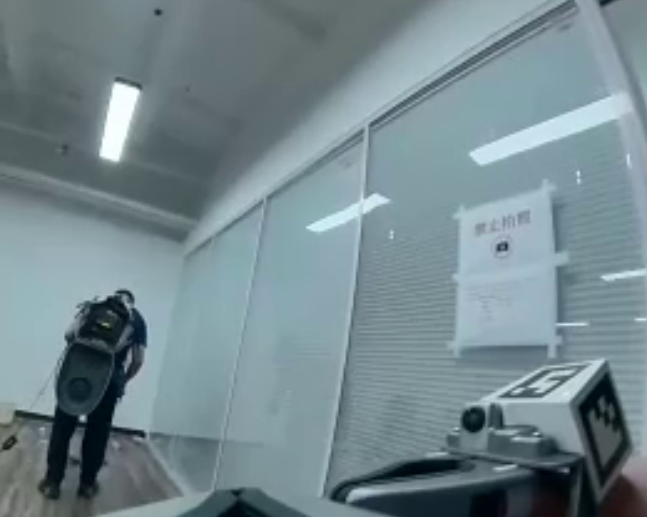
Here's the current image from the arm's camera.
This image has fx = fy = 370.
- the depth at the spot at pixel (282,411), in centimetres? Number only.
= 187.0
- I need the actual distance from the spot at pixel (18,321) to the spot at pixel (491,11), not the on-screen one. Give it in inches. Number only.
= 190.0
